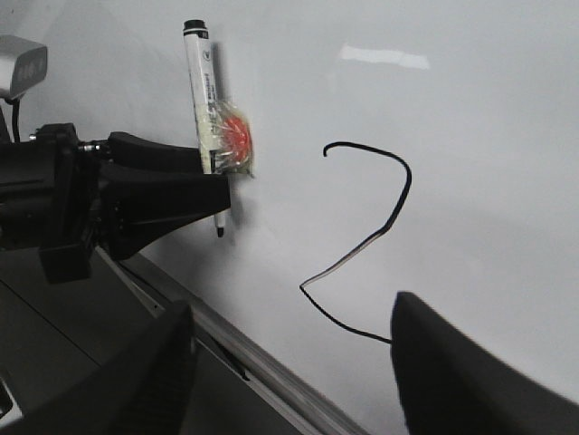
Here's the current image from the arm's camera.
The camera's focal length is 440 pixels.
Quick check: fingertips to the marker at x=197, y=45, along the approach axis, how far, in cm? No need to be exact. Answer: 20 cm
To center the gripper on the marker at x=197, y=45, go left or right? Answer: left
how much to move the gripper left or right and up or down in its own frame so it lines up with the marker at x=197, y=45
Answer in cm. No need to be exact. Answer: left: 6 cm, up: 7 cm
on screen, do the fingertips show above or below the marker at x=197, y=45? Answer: below
